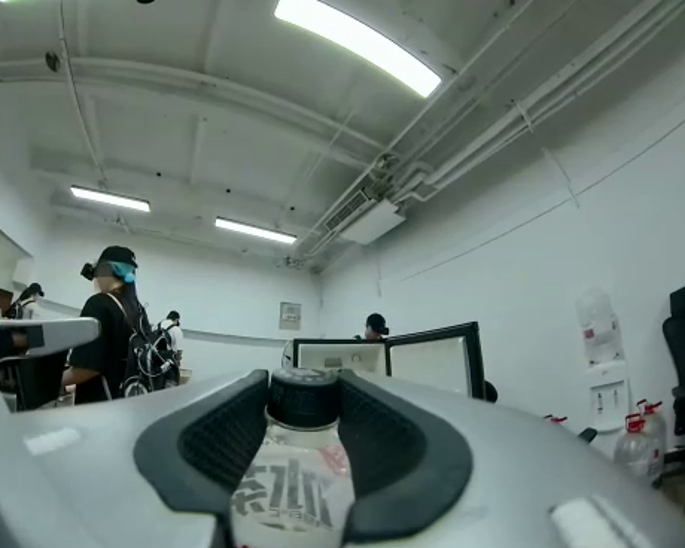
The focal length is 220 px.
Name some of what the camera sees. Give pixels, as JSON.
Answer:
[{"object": "bottle", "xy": [291, 504]}]

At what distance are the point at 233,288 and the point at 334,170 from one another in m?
2.960

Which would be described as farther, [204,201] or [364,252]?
[364,252]

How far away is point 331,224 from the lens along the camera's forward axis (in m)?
3.287

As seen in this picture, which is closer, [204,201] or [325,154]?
[325,154]

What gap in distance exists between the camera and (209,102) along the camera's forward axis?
1683mm

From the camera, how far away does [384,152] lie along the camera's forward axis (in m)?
2.054

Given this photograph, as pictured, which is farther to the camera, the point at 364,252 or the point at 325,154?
the point at 364,252

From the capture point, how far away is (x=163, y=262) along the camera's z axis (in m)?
3.418

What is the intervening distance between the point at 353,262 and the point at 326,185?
164.8 centimetres

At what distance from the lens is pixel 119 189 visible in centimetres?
239.6

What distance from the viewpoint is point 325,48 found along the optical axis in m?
1.530

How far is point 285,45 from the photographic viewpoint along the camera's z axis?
144.2 cm

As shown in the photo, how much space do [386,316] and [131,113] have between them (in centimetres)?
446.2

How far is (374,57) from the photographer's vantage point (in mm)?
1132

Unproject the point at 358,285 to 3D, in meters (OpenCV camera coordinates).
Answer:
(0.288, 0.205, 4.158)

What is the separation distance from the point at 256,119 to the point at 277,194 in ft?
4.535

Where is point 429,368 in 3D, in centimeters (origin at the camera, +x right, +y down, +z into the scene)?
(31.2, 33.3, 76.8)
